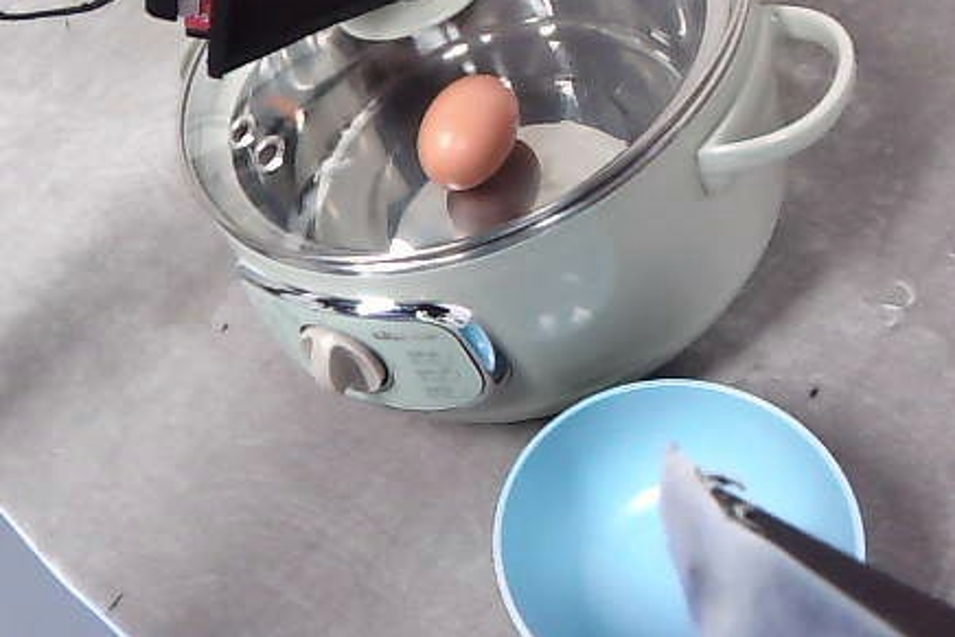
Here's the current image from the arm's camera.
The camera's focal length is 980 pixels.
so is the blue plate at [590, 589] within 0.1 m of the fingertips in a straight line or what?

no

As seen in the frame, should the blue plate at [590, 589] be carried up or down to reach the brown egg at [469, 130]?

up

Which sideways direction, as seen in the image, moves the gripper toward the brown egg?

right

